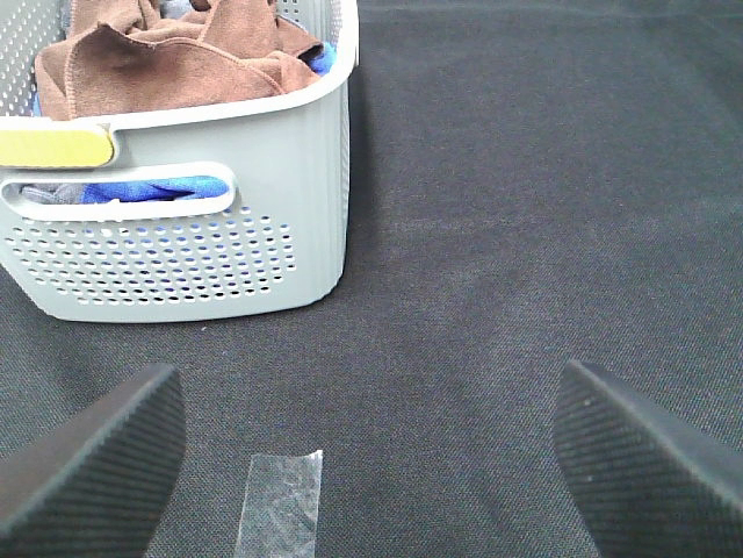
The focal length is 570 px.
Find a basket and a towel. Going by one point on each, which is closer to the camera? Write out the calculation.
Basket: pixel (233, 122), depth: about 28.1 cm
Towel: pixel (175, 59), depth: about 44.9 cm
Depths: 28.1 < 44.9
Answer: basket
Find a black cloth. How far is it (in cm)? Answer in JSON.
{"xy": [523, 233], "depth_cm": 48.3}
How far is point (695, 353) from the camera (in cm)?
40.6
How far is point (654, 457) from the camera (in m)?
0.086
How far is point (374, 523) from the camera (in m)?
0.336
